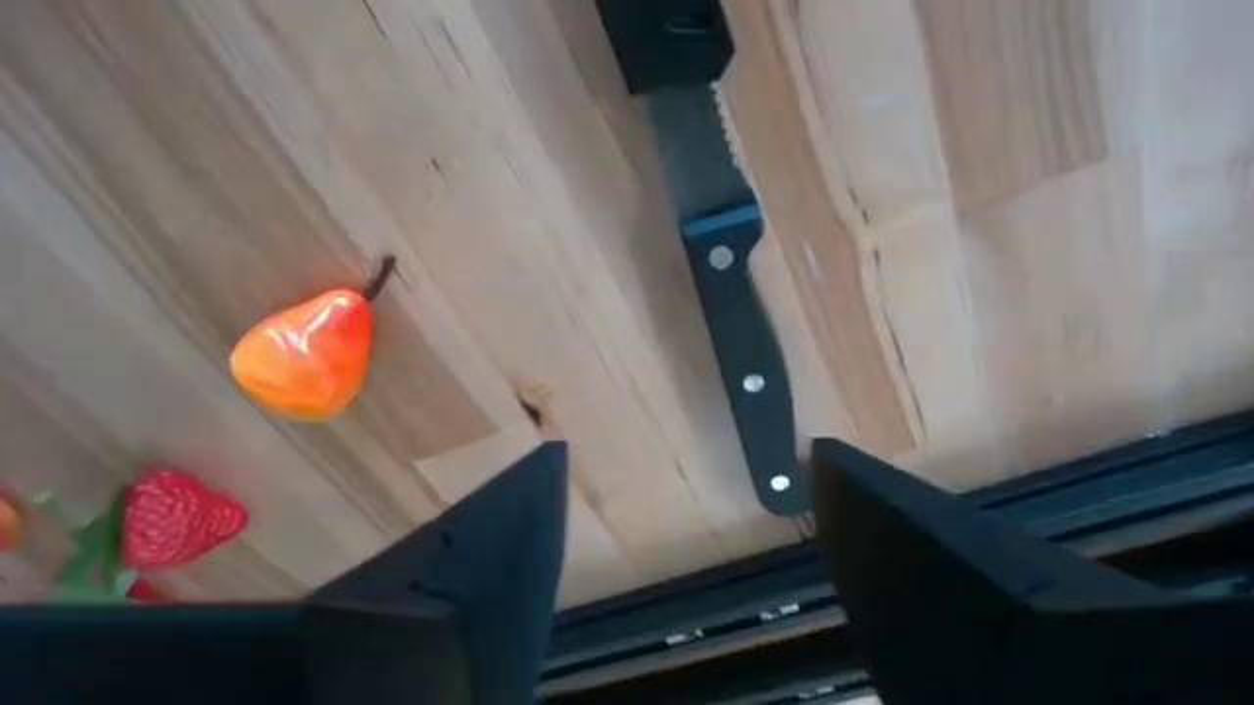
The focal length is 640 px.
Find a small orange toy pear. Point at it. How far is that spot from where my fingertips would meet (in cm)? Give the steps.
Where the fingertips would meet: pixel (703, 461), depth: about 10.9 cm
Small orange toy pear: pixel (304, 353), depth: about 16.0 cm
Ahead = object depth - fingertip depth = 16.0 - 10.9 = 5.1 cm
Right of the fingertips: about -9.6 cm
Down from the fingertips: about -1.8 cm
Distance = sqrt(ahead^2 + right^2 + down^2) = sqrt(5.1^2 + (-9.6)^2 + (-1.8)^2) = 11.0 cm
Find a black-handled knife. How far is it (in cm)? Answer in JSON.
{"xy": [729, 324], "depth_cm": 16.3}
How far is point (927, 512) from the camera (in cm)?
7.7
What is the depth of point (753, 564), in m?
0.229
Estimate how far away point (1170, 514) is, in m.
0.190
